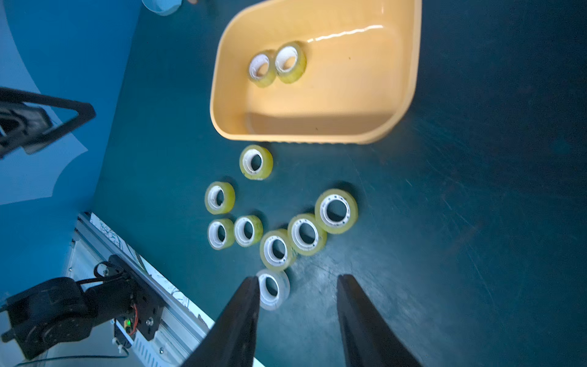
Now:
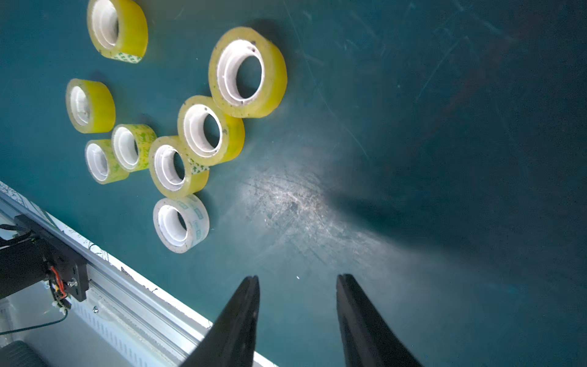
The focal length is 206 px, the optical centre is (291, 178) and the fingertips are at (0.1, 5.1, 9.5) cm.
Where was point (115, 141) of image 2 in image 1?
[237, 225]
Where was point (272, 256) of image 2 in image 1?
[334, 323]
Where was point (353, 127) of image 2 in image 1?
[395, 249]
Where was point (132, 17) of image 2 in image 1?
[268, 161]
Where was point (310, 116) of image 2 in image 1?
[370, 238]
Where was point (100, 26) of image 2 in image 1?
[246, 160]
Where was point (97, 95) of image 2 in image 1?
[229, 194]
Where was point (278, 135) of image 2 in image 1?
[348, 245]
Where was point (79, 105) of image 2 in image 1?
[212, 195]
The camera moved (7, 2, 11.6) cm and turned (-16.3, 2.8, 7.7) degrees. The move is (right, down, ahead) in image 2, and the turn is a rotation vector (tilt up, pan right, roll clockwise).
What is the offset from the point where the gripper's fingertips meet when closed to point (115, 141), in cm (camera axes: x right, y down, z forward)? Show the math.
In image 1: (237, 225)
Lens distortion: small
Corrected for the turn = (237, 225) rotated by (16.3, -2.8, -7.7) degrees = (231, 173)
Shift in x = 231 - 115 = 116 px
Pixels from centre = 231 - 291 = -60 px
Depth = (focal length · move right - pixels from centre · move ahead) / shift = (206 · 7 - (-60) · 11.6) / 116 = (1442 - (-696)) / 116 = 2138 / 116 = 18.4 cm
Right of the camera ≈ -15.8 cm
Down from the camera ≈ -3.0 cm
Offset = (right, down, depth) - fingertips = (-15.8, -3.0, 18.4) - (0.1, 5.1, 9.5) = (-15.9, -8.1, 8.9) cm
Between the fingers? no
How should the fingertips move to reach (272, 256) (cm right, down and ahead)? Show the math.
In image 1: (334, 323)
Lens distortion: small
Corrected for the turn = (334, 323) rotated by (16.3, -2.8, -7.7) degrees = (331, 242)
Shift in x = 331 - 272 = 59 px
Pixels from centre = 331 - 291 = 40 px
Depth = (focal length · move right - pixels from centre · move ahead) / shift = (206 · 7 - 40 · 11.6) / 59 = (1442 - 464) / 59 = 978 / 59 = 16.6 cm
Right of the camera ≈ -1.5 cm
Down from the camera ≈ 5.9 cm
Offset = (right, down, depth) - fingertips = (-1.5, 5.9, 16.6) - (0.1, 5.1, 9.5) = (-1.6, 0.8, 7.1) cm
Between the fingers? no
